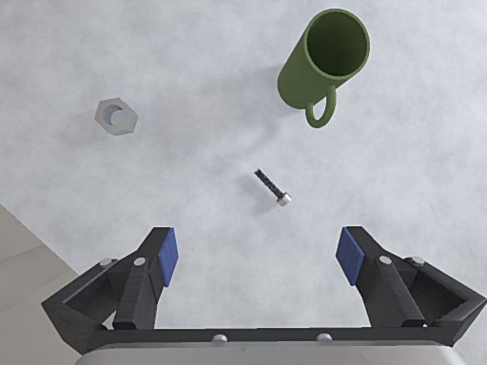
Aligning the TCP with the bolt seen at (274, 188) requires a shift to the right.
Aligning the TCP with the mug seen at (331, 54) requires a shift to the right.
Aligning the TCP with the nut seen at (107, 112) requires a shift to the left.
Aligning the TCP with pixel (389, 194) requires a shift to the right.
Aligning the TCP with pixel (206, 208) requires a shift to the left.
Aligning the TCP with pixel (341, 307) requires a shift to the right.
